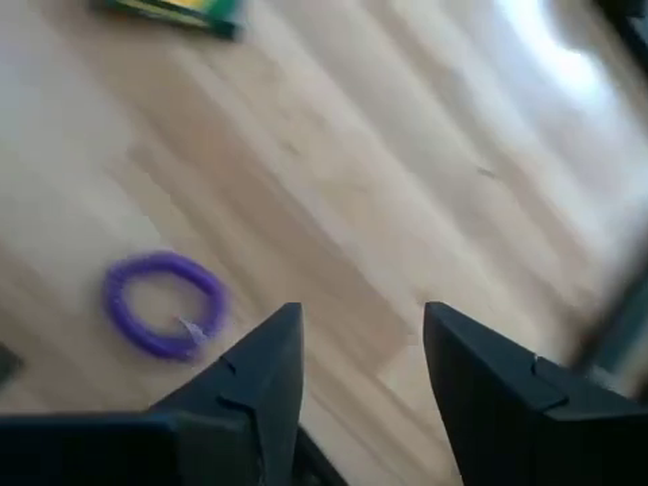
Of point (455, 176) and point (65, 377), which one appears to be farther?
point (455, 176)

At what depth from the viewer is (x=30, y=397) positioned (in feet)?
0.606

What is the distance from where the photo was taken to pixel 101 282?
194mm

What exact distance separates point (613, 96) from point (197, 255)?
0.281 meters

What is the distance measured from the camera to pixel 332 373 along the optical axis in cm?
21.9

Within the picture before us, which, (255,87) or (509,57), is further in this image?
(509,57)

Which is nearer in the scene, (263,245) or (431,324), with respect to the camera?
(431,324)

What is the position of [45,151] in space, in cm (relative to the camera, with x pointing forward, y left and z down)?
(19.0, 12.1, -4.0)

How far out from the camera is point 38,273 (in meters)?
0.187

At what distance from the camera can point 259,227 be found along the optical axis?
0.701 feet

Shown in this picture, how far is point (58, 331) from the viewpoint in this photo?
7.41 inches

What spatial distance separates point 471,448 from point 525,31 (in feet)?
0.889

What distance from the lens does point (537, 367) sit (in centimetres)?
7.0

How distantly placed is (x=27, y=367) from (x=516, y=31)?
0.314 meters

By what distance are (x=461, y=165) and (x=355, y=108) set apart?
0.068 metres

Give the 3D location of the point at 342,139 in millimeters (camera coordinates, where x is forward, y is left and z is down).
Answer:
(228, -10, -54)

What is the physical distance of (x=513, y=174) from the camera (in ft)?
0.843
